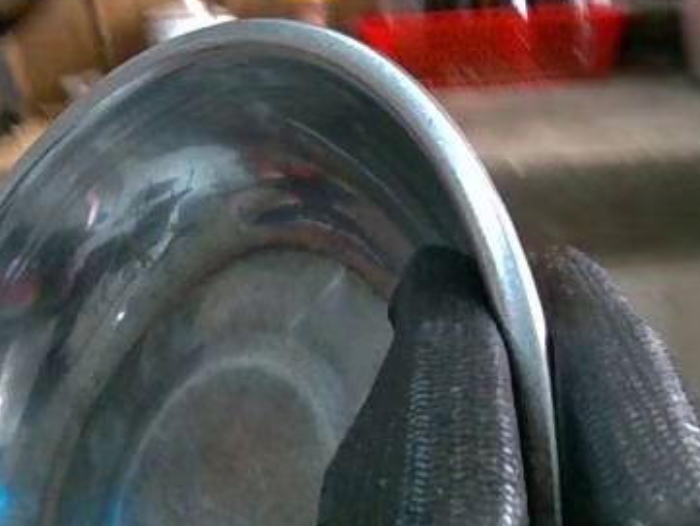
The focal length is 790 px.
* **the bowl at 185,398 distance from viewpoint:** 0.173 metres
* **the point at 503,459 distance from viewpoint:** 0.060 metres
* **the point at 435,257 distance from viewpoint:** 0.086 metres
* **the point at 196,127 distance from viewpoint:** 0.158 metres
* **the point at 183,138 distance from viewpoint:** 0.162 metres
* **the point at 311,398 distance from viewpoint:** 0.149 metres
